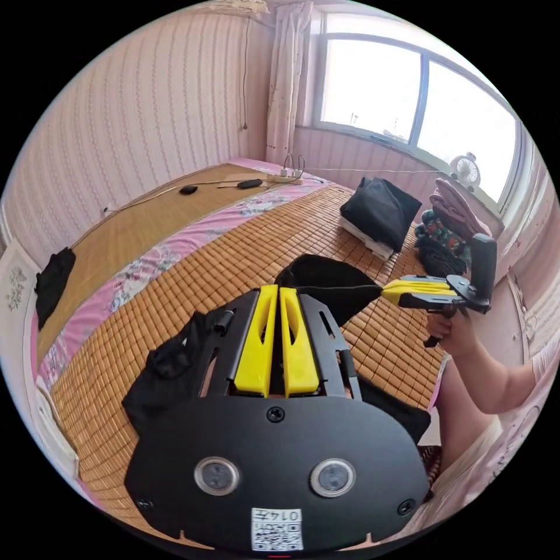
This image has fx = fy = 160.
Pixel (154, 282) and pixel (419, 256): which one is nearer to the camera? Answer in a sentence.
Weighing pixel (154, 282) against pixel (419, 256) for camera distance, the nearer is pixel (154, 282).

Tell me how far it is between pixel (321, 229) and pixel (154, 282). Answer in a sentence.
Measured point to point, pixel (321, 229) and pixel (154, 282) are 25.5 inches apart.

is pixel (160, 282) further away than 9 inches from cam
yes

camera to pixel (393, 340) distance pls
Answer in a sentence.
Looking through the camera, pixel (393, 340) is about 14.5 inches away.

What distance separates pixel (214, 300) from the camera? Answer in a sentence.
From where the picture was taken, pixel (214, 300) is about 16.6 inches away.

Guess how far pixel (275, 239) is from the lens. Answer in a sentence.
In this image, the depth of pixel (275, 239) is roughly 22.9 inches.

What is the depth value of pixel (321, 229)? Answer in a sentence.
The camera is separated from pixel (321, 229) by 25.2 inches.

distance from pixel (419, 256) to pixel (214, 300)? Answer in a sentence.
The 3D distance between pixel (419, 256) and pixel (214, 300) comes to 32.7 inches.

